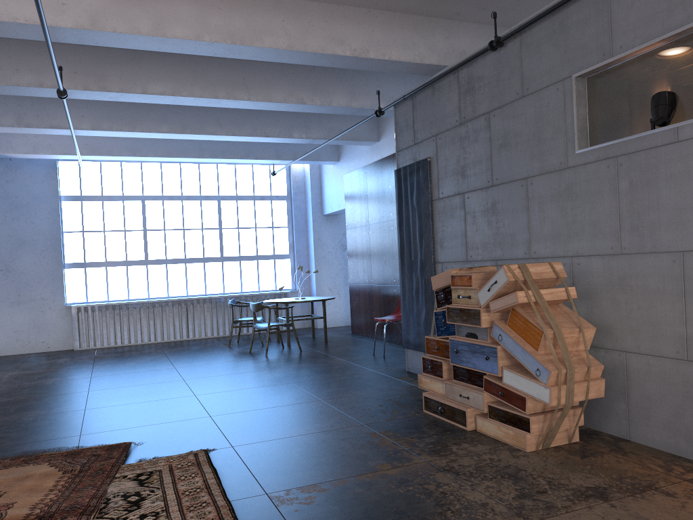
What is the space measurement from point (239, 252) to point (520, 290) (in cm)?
953

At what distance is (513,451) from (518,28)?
3.40m

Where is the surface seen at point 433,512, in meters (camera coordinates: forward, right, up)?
(3.23, 0.33, -1.29)

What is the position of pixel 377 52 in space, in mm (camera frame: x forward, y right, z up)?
(6177, 52, 2273)

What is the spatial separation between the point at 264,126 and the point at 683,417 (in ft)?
24.8

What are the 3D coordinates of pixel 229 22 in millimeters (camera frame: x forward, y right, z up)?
(5572, -1331, 2327)

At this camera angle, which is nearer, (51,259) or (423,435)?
(423,435)

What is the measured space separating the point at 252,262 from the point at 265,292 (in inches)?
30.6

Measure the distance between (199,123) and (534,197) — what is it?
5.96 metres

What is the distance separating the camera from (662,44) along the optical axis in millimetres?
3988

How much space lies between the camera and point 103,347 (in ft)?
38.2

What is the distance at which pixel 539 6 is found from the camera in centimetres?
630

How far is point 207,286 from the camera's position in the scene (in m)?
12.8

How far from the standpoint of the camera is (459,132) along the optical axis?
611 cm

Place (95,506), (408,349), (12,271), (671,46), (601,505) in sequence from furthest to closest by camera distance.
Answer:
1. (12,271)
2. (408,349)
3. (671,46)
4. (95,506)
5. (601,505)

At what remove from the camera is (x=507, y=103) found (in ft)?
17.6

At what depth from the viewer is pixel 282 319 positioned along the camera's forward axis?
10.7m

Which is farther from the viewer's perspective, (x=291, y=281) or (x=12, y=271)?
(x=291, y=281)

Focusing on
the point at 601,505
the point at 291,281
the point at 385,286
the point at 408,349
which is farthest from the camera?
the point at 291,281

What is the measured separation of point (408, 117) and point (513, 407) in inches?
158

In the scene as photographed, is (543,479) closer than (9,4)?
Yes

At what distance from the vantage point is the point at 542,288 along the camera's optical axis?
4473 mm

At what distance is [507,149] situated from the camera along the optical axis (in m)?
5.41
